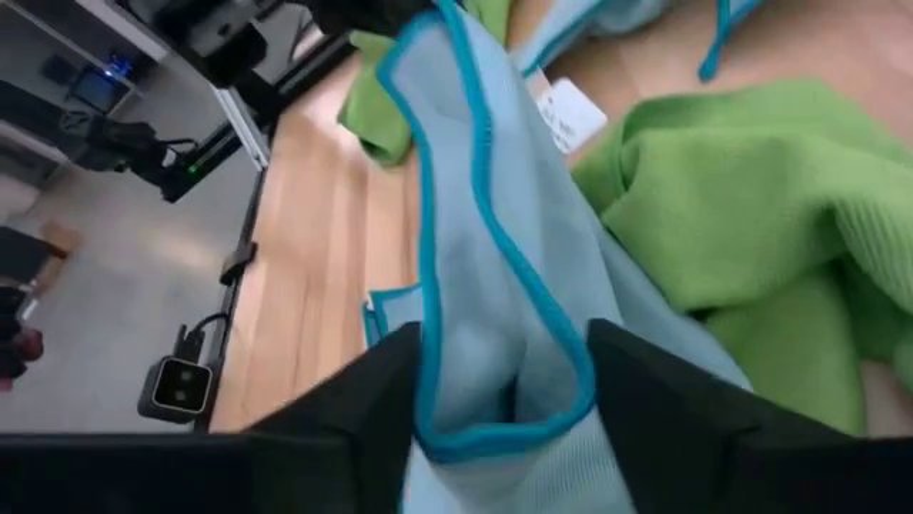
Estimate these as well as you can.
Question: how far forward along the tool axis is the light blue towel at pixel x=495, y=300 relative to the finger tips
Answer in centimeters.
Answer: 1.8 centimeters

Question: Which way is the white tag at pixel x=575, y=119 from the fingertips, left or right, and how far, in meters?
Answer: right: 0.068 meters

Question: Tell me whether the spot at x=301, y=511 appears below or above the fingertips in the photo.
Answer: below

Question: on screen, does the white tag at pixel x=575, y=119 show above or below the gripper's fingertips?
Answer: above

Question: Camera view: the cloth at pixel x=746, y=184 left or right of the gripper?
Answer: right

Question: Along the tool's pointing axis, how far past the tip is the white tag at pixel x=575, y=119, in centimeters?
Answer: 22.1 centimeters

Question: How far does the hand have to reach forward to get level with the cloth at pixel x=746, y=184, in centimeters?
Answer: 6.8 centimeters

